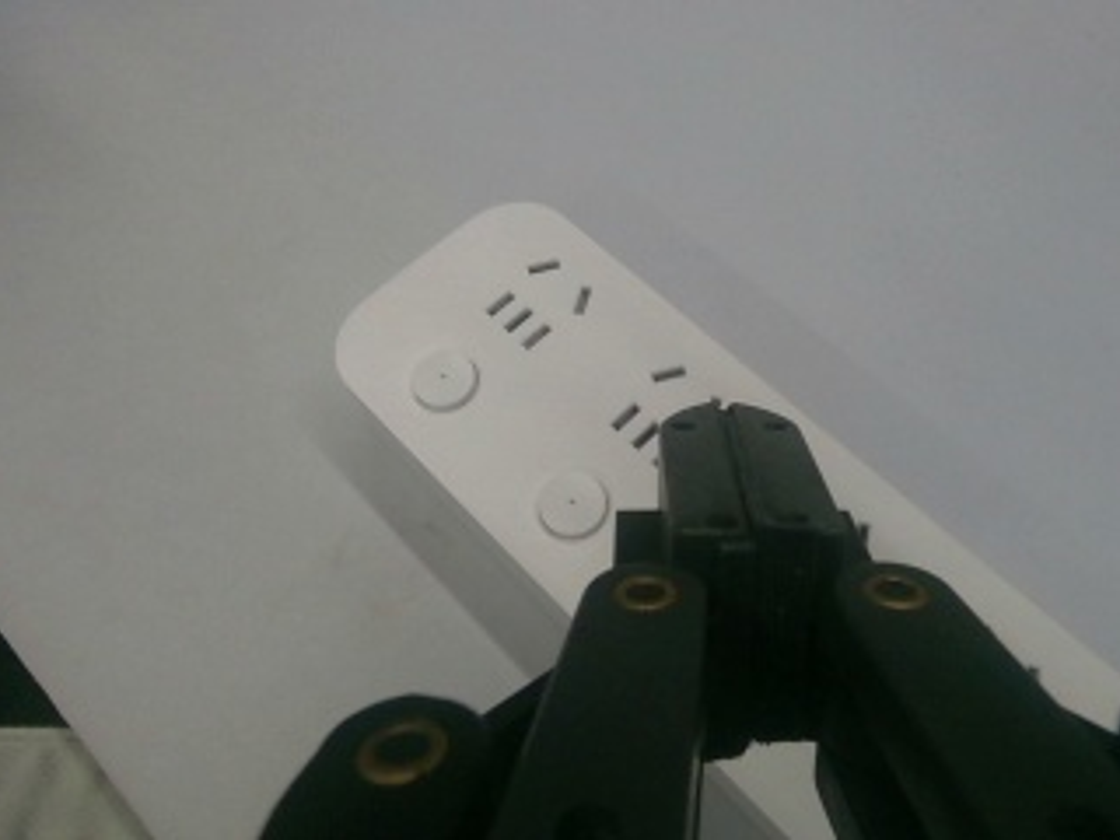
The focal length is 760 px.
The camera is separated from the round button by 159mm.
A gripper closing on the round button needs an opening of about 15mm.
